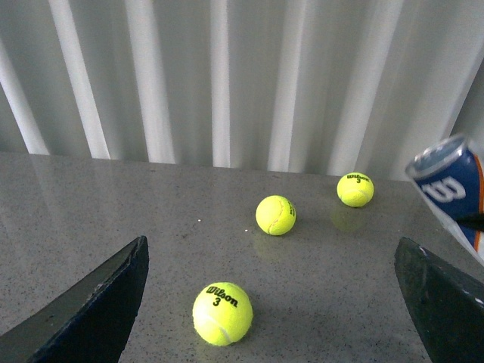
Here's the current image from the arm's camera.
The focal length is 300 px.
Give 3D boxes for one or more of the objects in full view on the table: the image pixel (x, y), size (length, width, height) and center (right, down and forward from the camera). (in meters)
- yellow tennis ball: [222, 311], [0.059, 0.054, 0.059], [-0.021, 0.157, 0.336] m

